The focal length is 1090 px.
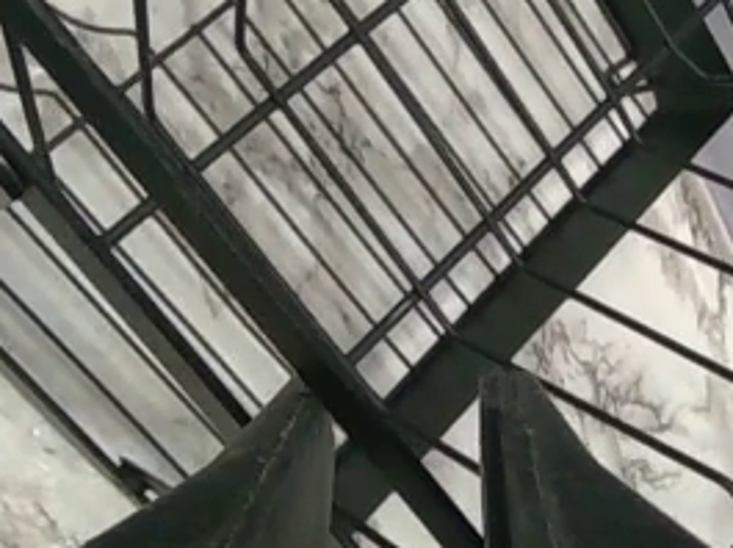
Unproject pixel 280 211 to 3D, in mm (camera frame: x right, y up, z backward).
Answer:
(-32, 24, -418)

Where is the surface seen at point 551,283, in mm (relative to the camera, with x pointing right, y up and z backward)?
(76, -4, -440)

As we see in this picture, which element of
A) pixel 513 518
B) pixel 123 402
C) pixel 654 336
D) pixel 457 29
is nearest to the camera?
pixel 513 518

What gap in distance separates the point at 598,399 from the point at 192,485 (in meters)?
0.41

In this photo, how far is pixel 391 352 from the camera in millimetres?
439

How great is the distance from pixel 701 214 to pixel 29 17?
451mm

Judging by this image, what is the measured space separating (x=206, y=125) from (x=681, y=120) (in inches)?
7.69

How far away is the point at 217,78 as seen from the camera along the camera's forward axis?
411mm

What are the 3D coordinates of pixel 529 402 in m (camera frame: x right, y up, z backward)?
(0.019, -0.015, -0.127)

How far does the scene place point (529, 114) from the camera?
0.46 m

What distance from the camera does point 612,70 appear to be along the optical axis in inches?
18.62

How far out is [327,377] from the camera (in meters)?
0.14

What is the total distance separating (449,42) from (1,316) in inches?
8.15

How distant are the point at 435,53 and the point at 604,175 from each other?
8.7cm

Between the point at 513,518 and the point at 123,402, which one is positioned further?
the point at 123,402

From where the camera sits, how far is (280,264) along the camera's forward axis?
0.42 m

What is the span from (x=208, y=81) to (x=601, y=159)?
17.4 centimetres

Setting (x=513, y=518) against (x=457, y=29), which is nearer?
(x=513, y=518)

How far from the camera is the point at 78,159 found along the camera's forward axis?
15.28 inches

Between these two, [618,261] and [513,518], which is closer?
[513,518]

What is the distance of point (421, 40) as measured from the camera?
1.468ft

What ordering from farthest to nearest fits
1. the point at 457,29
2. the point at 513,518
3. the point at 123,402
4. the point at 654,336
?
the point at 654,336 > the point at 457,29 > the point at 123,402 > the point at 513,518

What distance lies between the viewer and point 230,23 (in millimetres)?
413
